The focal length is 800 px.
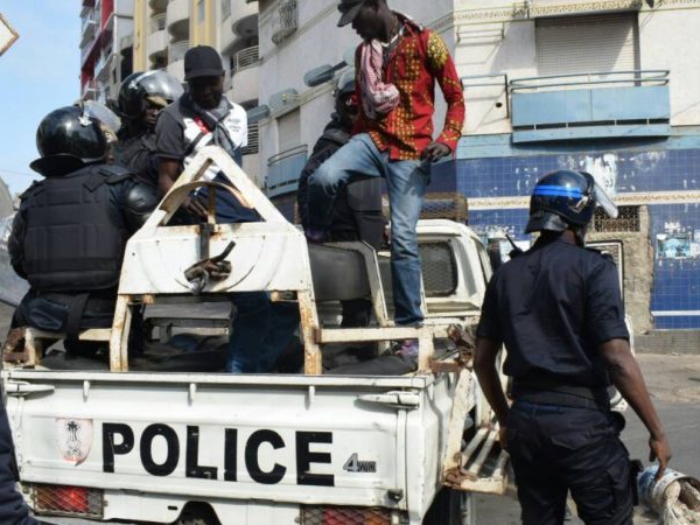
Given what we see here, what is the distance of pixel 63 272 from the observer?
12.0 feet

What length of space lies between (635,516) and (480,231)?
9863mm

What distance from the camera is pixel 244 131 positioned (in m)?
4.52

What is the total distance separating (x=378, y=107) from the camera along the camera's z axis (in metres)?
4.32

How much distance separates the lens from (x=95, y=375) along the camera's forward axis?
3222 mm

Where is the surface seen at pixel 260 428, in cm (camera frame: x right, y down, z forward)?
(-33, 62, 296)

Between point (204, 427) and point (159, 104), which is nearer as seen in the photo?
point (204, 427)

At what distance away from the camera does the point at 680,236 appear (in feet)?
45.0

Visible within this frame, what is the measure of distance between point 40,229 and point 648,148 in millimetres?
12372

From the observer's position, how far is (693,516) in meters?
4.34

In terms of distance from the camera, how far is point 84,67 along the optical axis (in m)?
69.7

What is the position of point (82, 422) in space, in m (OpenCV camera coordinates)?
(-1.07, 0.64, 3.22)

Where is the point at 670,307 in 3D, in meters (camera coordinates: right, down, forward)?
(5.56, 0.78, 13.67)

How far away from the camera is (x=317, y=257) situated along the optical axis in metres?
3.65

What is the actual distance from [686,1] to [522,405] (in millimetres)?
13392

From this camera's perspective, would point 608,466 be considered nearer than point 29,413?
Yes

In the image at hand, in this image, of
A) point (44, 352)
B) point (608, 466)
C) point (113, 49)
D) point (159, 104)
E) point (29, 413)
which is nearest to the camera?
point (608, 466)

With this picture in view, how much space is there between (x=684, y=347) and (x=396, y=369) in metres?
11.6

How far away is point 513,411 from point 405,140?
1.82 m

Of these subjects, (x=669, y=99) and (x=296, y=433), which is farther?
(x=669, y=99)

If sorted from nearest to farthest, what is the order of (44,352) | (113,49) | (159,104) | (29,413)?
(29,413)
(44,352)
(159,104)
(113,49)

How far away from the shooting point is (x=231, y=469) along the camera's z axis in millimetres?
2989

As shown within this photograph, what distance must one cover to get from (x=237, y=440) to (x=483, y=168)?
12.1 m
